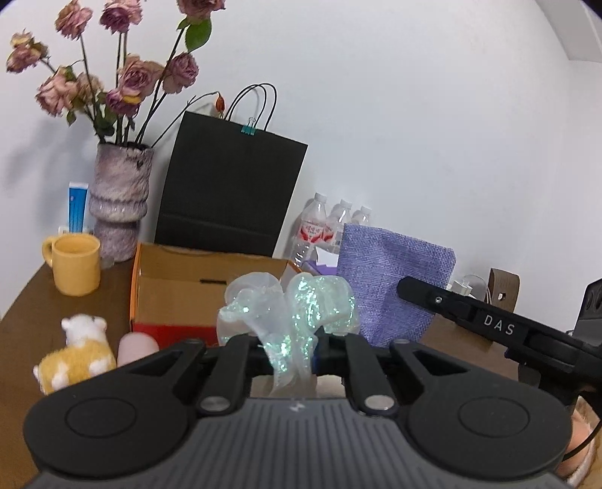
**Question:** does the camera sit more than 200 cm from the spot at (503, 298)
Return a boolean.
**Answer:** False

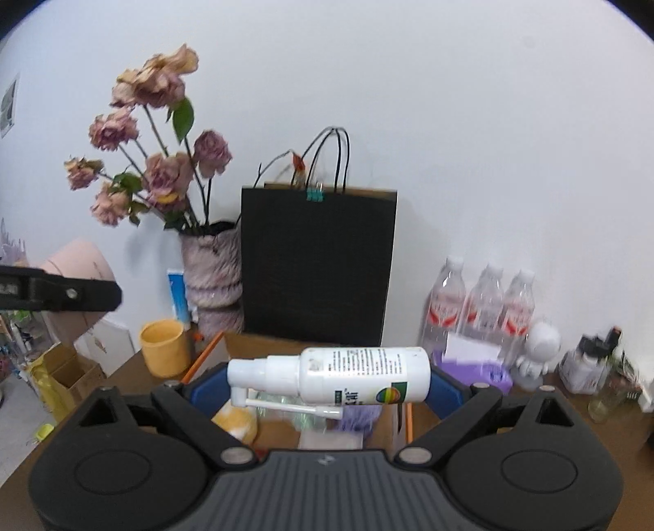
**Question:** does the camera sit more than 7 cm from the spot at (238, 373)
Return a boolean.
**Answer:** True

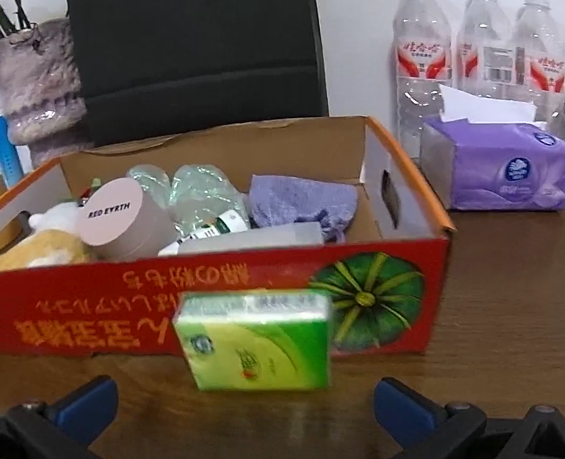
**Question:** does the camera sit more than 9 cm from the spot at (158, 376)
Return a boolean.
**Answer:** True

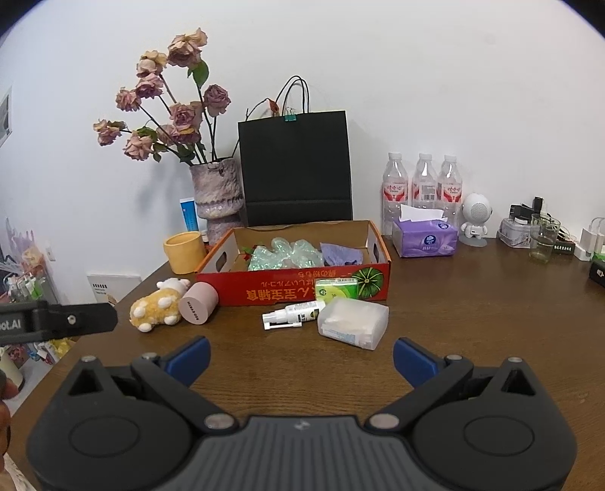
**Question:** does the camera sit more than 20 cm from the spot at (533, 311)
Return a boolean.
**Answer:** True

